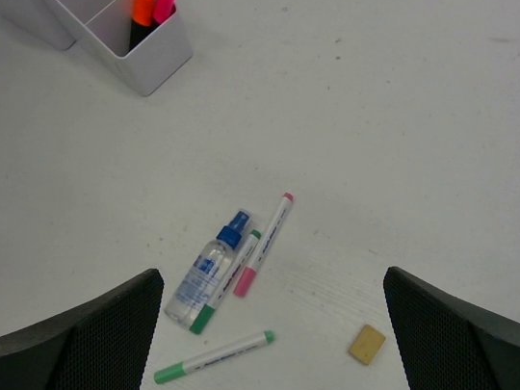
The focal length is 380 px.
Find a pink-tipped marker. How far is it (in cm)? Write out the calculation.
Location: (270, 234)
Edges: (238, 295), (290, 194)
Span in the image = √((290 - 238)² + (295 - 194)²) = 114 px
Real span ≈ 12.1 cm
Distance from the camera = focal length · real span / span in the image = 380 · 12.1 / 114 = 40.3 cm
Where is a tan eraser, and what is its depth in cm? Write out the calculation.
Location: (366, 347)
Edges: (357, 358), (376, 330)
Span in the image = √((376 - 357)² + (358 - 330)²) = 34 px
Real span ≈ 3.2 cm
Distance from the camera = focal length · real span / span in the image = 380 · 3.2 / 34 = 35.8 cm
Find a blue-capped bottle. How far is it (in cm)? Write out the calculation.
Location: (209, 268)
Edges: (175, 320), (245, 213)
Span in the image = √((245 - 175)² + (320 - 213)²) = 128 px
Real span ≈ 12.8 cm
Distance from the camera = focal length · real span / span in the image = 380 · 12.8 / 128 = 38.0 cm
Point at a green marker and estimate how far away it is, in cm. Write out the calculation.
Location: (259, 340)
Edges: (154, 379), (273, 335)
Span in the image = √((273 - 154)² + (379 - 335)²) = 127 px
Real span ≈ 12.3 cm
Distance from the camera = focal length · real span / span in the image = 380 · 12.3 / 127 = 36.8 cm
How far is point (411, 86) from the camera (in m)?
0.46
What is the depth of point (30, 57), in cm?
51.5
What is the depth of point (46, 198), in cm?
44.4
